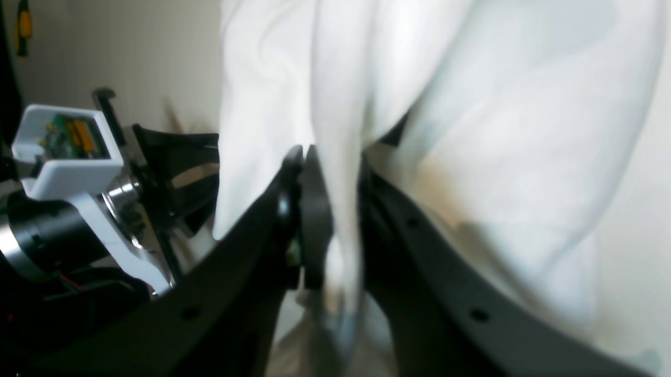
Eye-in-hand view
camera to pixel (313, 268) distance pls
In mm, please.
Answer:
It's about 95 mm away.
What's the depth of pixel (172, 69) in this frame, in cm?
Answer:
Roughly 33.9 cm from the viewpoint.
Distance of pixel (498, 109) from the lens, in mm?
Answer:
It's roughly 151 mm from the lens.
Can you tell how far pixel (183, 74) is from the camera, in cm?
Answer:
Roughly 33.0 cm.
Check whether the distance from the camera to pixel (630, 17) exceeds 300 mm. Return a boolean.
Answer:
False
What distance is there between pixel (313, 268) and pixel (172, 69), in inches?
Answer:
Roughly 12.8 in in a straight line.
